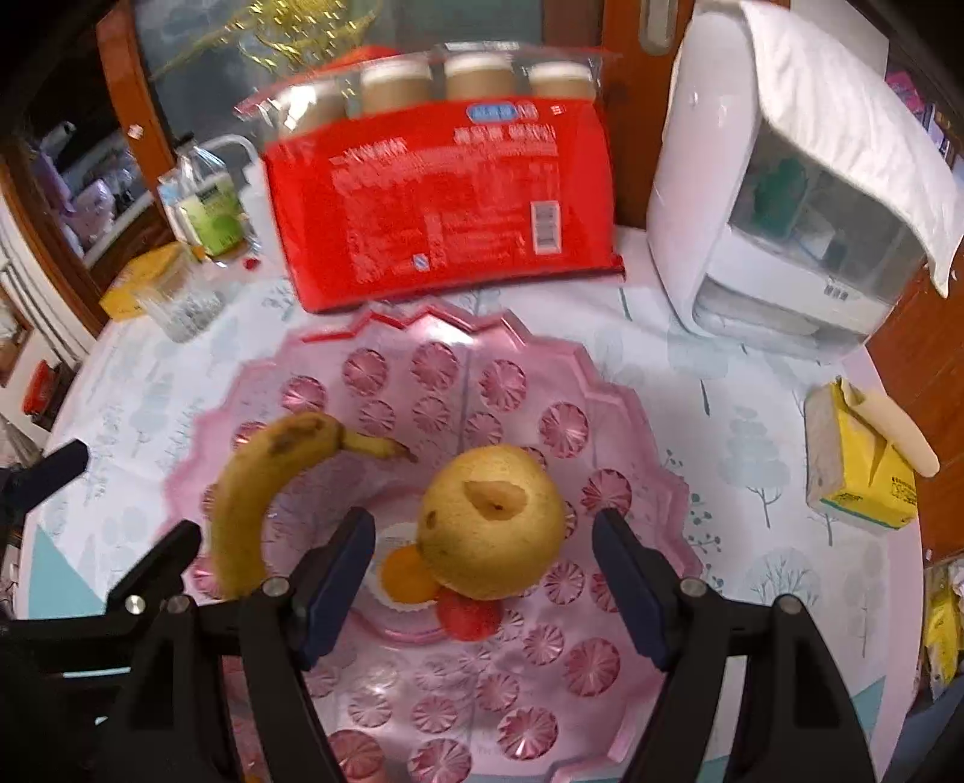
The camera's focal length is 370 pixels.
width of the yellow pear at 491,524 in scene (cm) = 6.6
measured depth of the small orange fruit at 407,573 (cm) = 16.8
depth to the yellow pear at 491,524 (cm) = 14.2
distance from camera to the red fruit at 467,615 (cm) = 15.7
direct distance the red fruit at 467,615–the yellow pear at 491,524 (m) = 0.055
